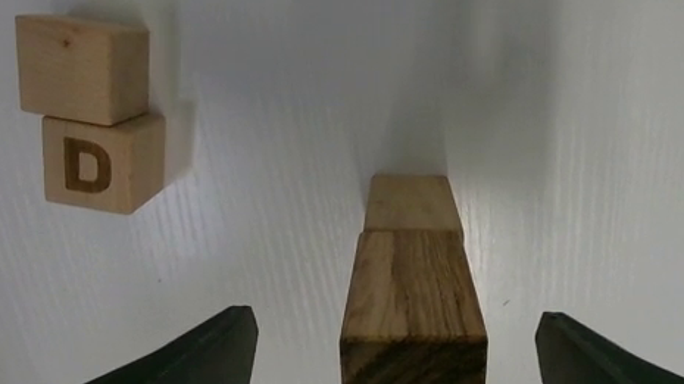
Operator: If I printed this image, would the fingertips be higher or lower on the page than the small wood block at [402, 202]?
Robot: lower
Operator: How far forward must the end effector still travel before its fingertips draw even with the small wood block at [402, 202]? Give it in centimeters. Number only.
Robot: 5.4
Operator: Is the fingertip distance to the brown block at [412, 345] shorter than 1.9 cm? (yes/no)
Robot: no
